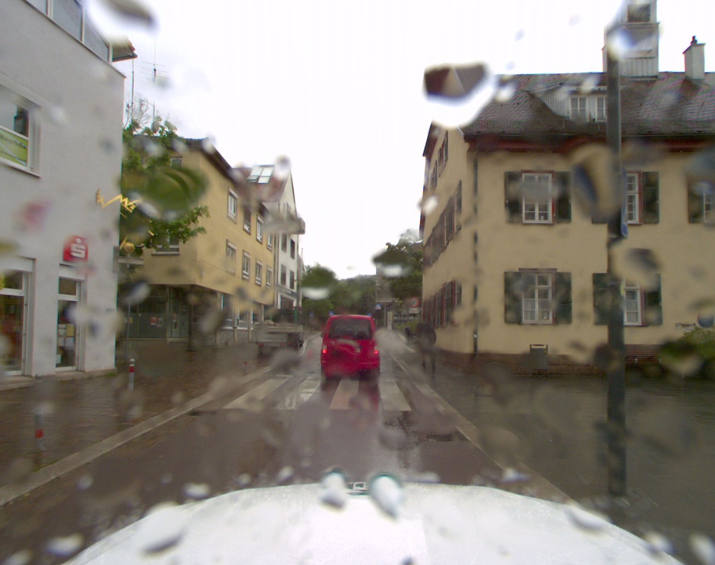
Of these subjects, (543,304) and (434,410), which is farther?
(543,304)

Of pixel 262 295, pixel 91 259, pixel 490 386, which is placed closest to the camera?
pixel 91 259

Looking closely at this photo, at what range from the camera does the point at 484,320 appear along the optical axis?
12951mm

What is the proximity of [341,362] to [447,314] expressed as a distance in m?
5.83

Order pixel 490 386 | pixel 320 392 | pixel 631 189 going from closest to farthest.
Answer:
pixel 631 189
pixel 320 392
pixel 490 386

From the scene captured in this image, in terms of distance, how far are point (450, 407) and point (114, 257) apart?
9847 mm

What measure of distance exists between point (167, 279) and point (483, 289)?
52.0ft

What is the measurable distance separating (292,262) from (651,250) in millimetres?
34474

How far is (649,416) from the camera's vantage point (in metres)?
12.2

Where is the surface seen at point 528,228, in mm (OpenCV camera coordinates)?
(5223, -1576, 13276)

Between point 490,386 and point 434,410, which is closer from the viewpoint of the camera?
point 434,410

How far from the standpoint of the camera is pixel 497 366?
1269 cm

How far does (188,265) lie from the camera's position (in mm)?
21792

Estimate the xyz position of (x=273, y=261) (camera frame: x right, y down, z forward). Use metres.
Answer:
(-7.32, -1.74, 37.75)

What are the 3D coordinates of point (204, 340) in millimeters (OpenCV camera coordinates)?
(-8852, 3327, 24471)

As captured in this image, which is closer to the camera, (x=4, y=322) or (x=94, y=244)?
(x=4, y=322)

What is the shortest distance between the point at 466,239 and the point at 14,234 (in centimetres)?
1144

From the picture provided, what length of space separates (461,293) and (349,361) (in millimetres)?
4554

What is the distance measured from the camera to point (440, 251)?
18022 mm

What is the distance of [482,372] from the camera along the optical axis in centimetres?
1261

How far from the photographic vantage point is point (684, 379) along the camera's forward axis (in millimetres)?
11908

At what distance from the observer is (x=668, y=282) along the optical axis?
12.9 m

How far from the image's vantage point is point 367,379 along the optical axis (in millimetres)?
11665
